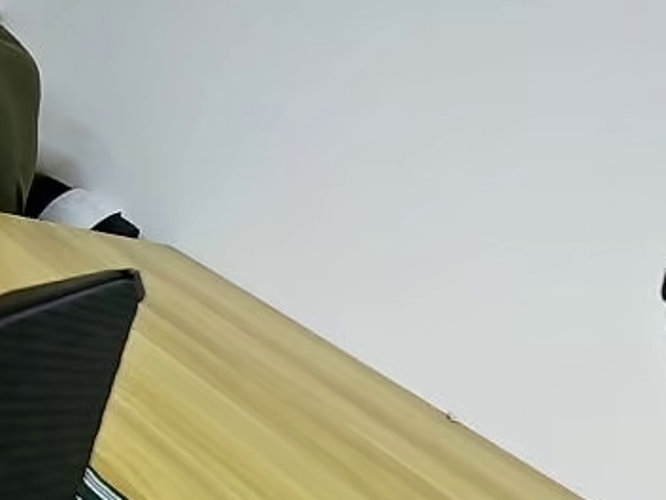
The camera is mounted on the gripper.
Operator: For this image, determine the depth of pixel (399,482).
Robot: roughly 597 millimetres
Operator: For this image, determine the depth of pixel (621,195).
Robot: roughly 725 millimetres
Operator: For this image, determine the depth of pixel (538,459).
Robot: roughly 756 millimetres
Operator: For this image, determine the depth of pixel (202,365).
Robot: roughly 696 millimetres
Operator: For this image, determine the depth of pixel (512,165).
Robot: roughly 814 millimetres
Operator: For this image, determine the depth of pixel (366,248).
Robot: roughly 941 millimetres
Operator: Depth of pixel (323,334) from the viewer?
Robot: roughly 972 millimetres
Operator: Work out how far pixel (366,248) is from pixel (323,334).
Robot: roughly 164 millimetres
